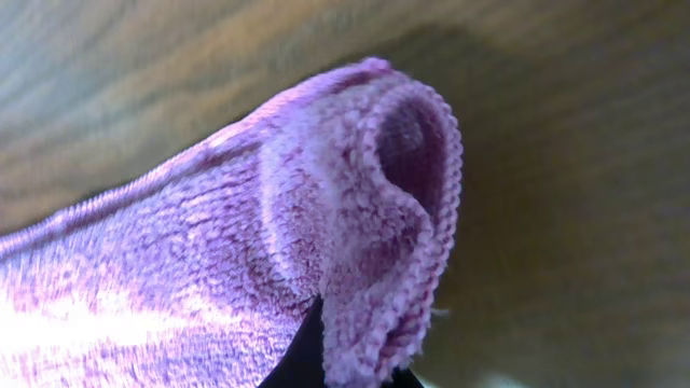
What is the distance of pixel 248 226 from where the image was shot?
0.362 ft

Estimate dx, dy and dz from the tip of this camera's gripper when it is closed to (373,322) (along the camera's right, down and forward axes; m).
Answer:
(0.007, -0.008, -0.023)

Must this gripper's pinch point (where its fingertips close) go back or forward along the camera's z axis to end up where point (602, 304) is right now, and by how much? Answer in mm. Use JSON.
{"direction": "back", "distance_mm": 18}

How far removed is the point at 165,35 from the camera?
0.124 meters

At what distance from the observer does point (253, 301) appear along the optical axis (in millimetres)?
111

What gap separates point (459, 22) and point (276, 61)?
0.174ft

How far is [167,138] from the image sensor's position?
0.415ft

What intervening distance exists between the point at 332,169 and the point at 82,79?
12.4 centimetres

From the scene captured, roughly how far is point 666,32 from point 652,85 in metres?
0.010

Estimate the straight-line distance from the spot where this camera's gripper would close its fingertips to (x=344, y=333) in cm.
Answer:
2.5

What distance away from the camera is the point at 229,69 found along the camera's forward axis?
0.114 meters

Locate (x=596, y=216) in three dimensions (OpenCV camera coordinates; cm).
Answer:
(5.6, 0.5, 7.6)

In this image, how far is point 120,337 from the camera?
0.460ft

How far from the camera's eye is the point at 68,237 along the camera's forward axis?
0.151 meters

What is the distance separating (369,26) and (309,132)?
1.28 inches

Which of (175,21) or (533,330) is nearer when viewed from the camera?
(533,330)

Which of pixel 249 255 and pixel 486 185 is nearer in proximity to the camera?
pixel 486 185

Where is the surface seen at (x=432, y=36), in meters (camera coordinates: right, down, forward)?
(0.023, -0.039, 0.087)

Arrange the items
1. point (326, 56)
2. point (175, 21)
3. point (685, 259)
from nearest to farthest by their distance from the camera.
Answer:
point (685, 259)
point (326, 56)
point (175, 21)

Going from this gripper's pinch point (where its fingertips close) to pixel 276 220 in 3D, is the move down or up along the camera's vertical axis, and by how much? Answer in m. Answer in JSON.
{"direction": "up", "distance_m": 0.026}

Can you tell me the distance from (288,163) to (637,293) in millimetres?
89

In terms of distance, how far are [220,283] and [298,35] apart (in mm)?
83

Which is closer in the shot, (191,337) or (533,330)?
(533,330)

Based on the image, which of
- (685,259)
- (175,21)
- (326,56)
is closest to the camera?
(685,259)

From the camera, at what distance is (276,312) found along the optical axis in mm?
108

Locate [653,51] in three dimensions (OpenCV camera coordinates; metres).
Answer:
(0.063, -0.029, 0.070)

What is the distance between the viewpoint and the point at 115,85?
0.137 m
